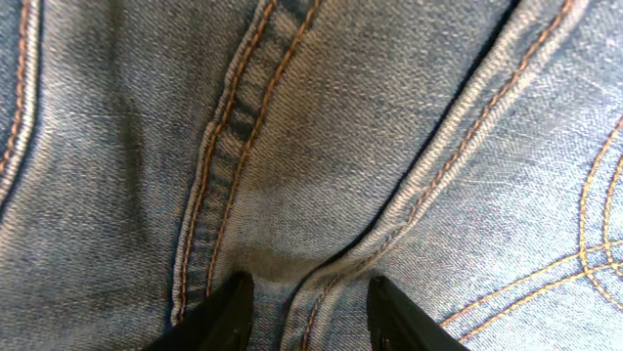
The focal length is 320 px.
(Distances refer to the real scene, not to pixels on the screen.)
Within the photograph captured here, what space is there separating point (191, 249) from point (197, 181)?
0.023 metres

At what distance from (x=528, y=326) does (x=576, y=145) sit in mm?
66

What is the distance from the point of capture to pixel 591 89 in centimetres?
9.3

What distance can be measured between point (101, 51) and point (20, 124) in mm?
31

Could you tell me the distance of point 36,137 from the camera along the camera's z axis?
0.088 metres

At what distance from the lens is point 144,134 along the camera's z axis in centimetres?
9.2

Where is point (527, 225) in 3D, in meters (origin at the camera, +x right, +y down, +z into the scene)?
(0.073, 0.017, 0.106)

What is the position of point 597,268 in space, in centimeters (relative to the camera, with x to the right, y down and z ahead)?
(10.0, 3.3, 11.0)

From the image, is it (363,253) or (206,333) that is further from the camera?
(363,253)

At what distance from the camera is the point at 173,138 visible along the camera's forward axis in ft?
0.305

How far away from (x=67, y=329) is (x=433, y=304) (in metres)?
0.123

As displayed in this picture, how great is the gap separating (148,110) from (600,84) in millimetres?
132

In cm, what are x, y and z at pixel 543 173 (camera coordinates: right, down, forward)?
(7.5, -0.1, 10.2)

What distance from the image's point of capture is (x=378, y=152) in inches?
3.74

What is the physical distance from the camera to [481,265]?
109 mm

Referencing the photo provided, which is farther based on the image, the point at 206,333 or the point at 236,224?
the point at 236,224

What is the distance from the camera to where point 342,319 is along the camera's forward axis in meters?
0.108

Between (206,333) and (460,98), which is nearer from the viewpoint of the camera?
(206,333)

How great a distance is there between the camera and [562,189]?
0.103 metres

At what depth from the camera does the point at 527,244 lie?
0.354ft

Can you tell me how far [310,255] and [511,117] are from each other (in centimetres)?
7.5
